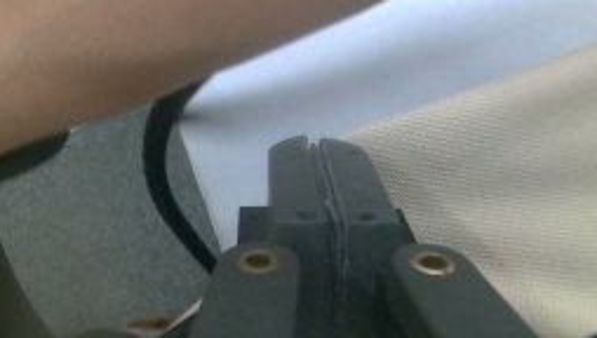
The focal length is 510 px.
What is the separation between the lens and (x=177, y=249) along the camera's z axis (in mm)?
1045

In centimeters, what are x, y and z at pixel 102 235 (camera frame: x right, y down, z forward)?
(-42.4, 14.4, 108.3)

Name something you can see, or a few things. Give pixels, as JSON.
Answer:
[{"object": "trousers", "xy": [567, 163]}]

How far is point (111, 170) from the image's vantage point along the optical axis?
1174 millimetres

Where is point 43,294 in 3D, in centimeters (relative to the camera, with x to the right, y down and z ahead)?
(-52.4, 25.8, 102.5)

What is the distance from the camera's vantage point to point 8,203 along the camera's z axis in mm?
1154

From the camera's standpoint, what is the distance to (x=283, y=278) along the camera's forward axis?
0.068 meters

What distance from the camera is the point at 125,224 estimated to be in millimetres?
1094

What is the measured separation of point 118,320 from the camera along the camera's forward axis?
98.0cm

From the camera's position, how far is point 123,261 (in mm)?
1046

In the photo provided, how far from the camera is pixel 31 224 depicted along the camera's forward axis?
3.673 ft
